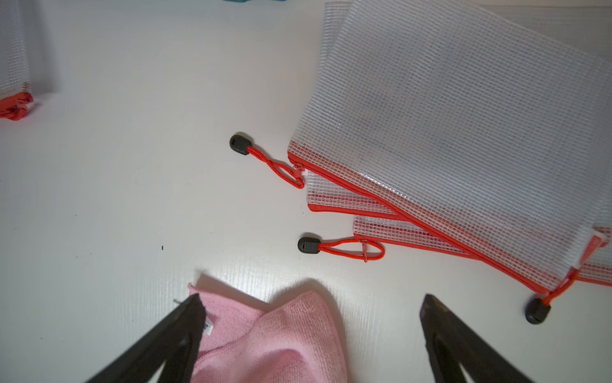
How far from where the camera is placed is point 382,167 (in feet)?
0.63

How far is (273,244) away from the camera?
208mm

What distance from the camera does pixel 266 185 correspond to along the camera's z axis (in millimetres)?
206

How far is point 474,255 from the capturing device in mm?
185

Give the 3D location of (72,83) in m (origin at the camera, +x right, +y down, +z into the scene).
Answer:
(-0.238, -0.101, 0.218)

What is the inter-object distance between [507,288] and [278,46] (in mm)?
292

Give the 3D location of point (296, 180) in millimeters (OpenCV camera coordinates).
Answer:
(-9, -8, 203)

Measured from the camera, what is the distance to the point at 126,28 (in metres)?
0.21

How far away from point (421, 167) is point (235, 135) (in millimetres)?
173

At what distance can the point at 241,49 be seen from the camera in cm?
20.1

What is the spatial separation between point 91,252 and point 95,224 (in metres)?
0.03

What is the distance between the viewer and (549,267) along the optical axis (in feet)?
0.57

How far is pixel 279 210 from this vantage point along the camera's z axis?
20.6 centimetres

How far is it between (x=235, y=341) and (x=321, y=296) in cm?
9.8

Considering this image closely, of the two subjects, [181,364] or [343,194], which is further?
[343,194]

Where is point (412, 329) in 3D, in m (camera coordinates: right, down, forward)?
(0.100, 0.123, 0.201)

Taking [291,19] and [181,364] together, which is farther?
[291,19]

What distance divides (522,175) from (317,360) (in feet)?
0.74

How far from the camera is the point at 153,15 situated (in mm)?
207

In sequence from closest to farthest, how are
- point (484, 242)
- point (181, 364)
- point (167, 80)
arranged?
point (181, 364) < point (484, 242) < point (167, 80)

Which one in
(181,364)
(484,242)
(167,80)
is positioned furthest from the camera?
(167,80)

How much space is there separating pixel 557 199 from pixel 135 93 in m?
0.40
